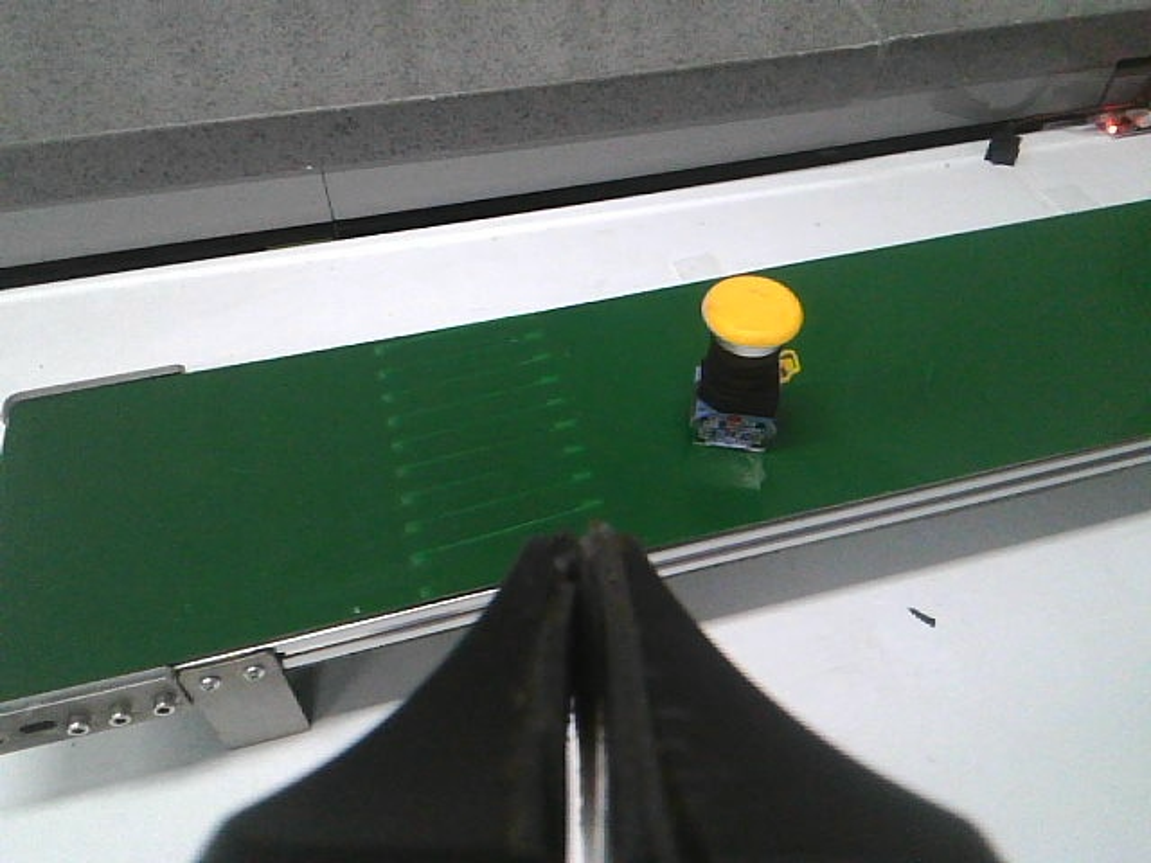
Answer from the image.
Which vertical line of a 3x3 composition grid lies closer to the yellow button located at (749,310): left or right?
=> right
Does the right half of the photo contain more or less of the yellow button located at (749,310) than the left half?
=> more
